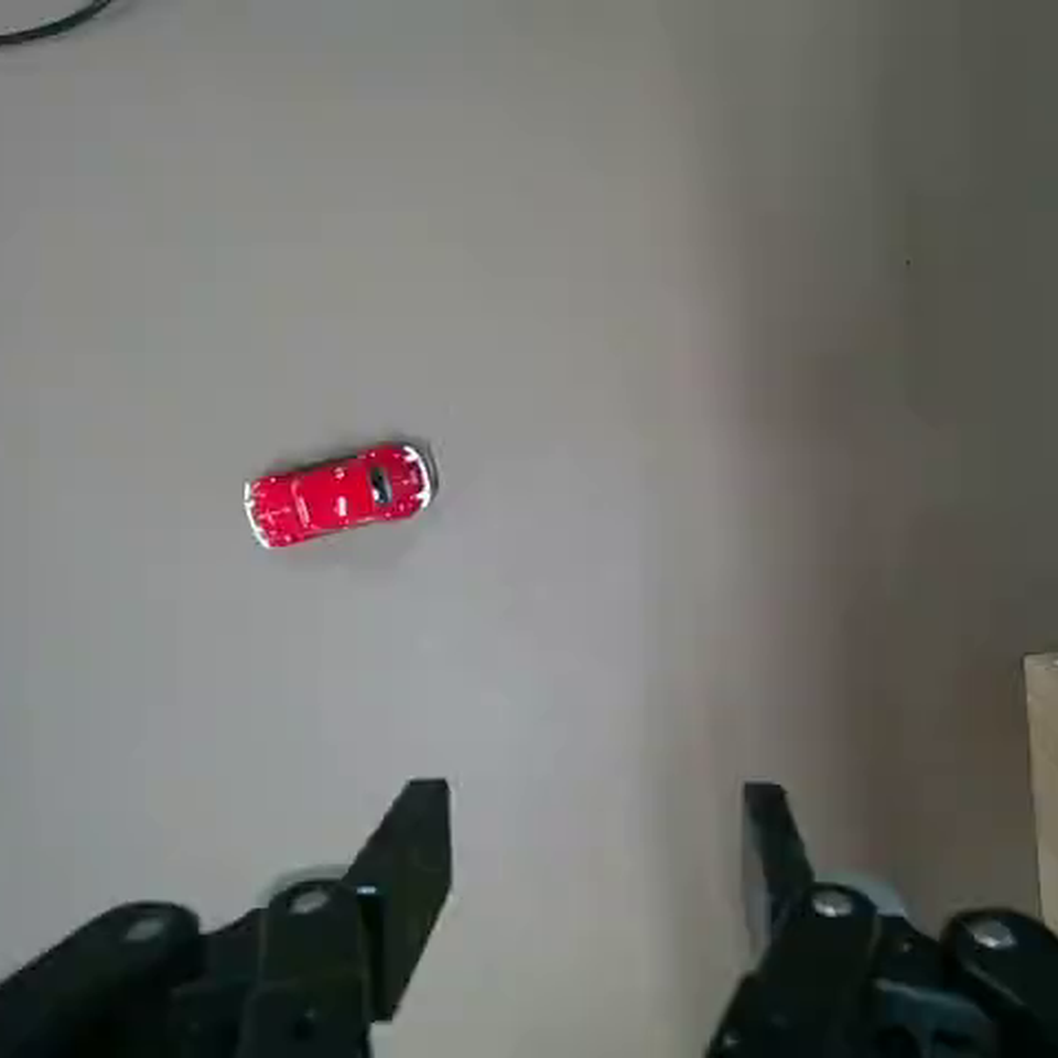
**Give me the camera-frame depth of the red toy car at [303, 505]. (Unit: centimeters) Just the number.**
52.2

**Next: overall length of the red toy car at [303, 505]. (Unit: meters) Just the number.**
0.113

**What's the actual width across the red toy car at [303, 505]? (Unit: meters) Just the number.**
0.040

